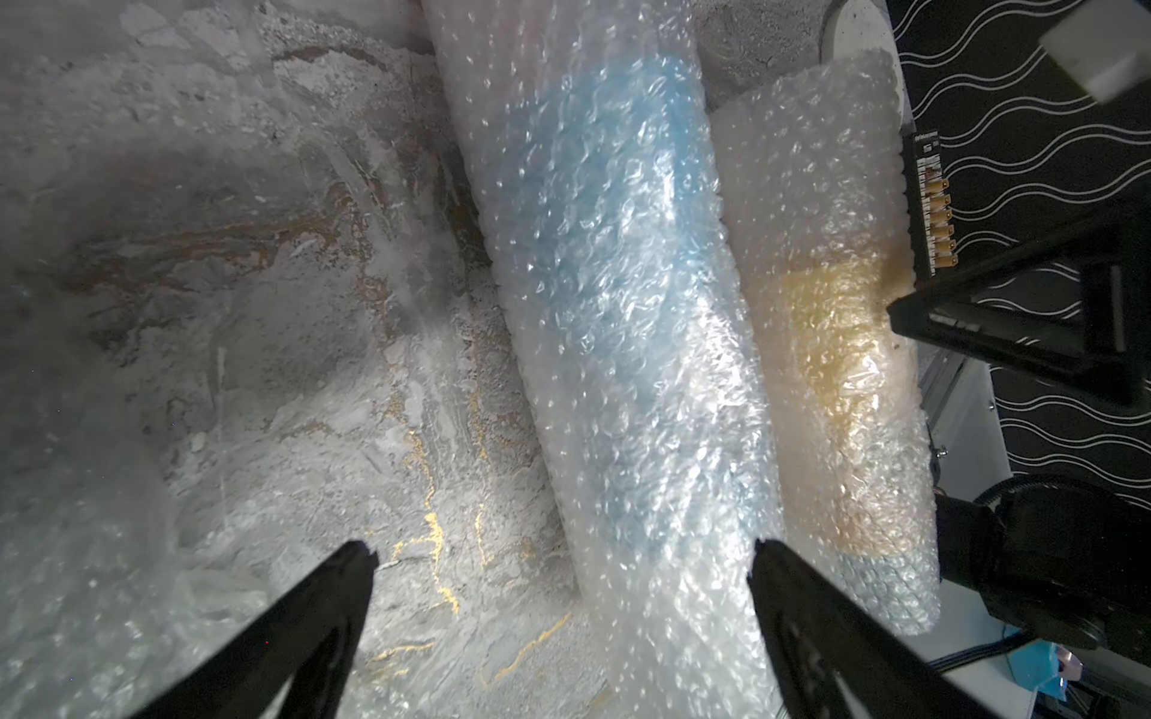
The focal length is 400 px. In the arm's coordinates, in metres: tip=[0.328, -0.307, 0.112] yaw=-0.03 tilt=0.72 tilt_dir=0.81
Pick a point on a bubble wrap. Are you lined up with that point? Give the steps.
Bubble wrap: pixel (573, 85)
Spot straight below the gripper: (457, 472)
Gap right in the image ≈ 0.015 m
Gap up in the image ≈ 0.129 m
Image right, in the arm's axes = (cos(yaw), sin(yaw)) = (cos(-0.03), sin(-0.03)) = (1.000, -0.030)
Image up, in the arm's axes = (-sin(yaw), cos(yaw)) = (0.030, 1.000)
Move = gap right × image right + gap up × image up = 0.015 × (1.000, -0.030) + 0.129 × (0.030, 1.000) = (0.019, 0.129) m
New position = tip + move = (0.328, -0.307) + (0.019, 0.129) = (0.347, -0.178) m
Length of the move = √(0.019² + 0.129²) = 0.130 m
Lined up (within 0.02 m)? 0.130 ≥ 0.02, so no
